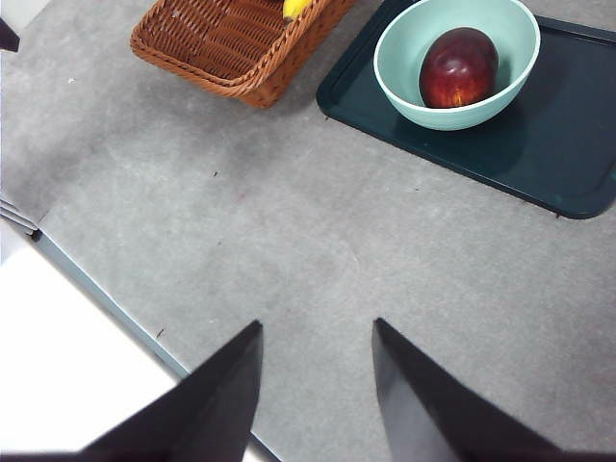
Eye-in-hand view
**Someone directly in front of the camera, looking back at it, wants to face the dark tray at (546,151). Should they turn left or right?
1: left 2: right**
1

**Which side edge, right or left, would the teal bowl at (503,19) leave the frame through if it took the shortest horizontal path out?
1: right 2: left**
1

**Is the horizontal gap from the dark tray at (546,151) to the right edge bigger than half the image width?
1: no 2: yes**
1

